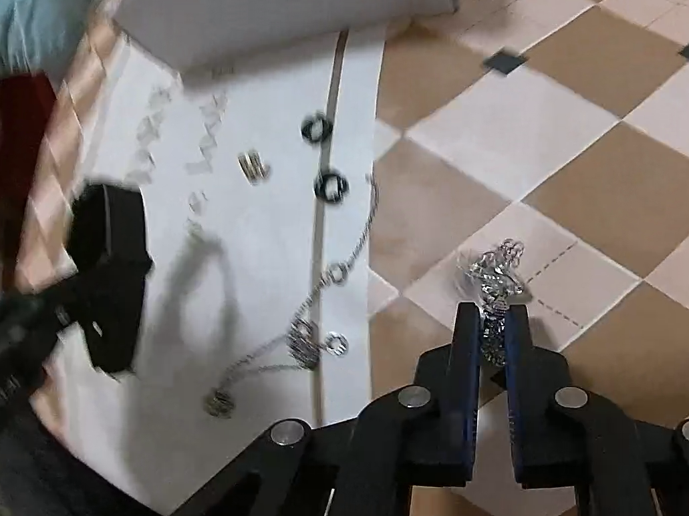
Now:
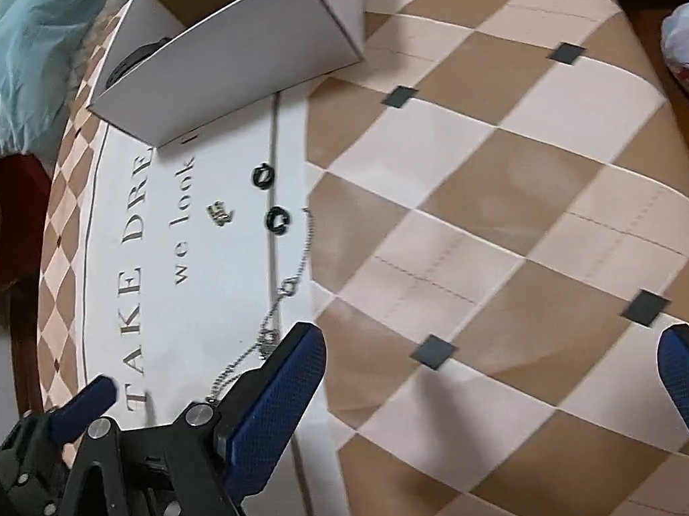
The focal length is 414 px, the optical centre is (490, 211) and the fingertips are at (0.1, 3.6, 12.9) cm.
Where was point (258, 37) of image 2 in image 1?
out of view
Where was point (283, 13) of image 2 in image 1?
out of view
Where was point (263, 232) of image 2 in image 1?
[309, 198]
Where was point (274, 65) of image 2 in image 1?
out of view
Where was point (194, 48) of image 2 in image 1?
out of view
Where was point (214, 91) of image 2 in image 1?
[268, 18]
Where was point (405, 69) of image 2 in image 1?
[512, 31]
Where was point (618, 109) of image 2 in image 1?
out of view
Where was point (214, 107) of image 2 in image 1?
[262, 37]
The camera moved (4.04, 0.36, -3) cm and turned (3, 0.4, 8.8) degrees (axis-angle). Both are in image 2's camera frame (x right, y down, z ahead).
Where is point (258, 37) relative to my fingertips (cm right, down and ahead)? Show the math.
In image 1: out of view, so can't triangulate
Depth by eye: about 16.8 cm
Right of the camera: about -11.5 cm
Down from the camera: about -8.7 cm
From the fingertips = (right, down, depth) - fingertips = (-11.5, -8.7, 16.8) - (0.1, 3.6, 12.9) = (-11.6, -12.3, 3.9) cm
Between the fingers? no
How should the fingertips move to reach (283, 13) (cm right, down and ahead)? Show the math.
In image 1: out of view, so can't triangulate
Depth by eye: about 16.0 cm
Right of the camera: about -9.7 cm
Down from the camera: about -9.3 cm
From the fingertips = (right, down, depth) - fingertips = (-9.7, -9.3, 16.0) - (0.1, 3.6, 12.9) = (-9.8, -12.9, 3.1) cm
Between the fingers? no
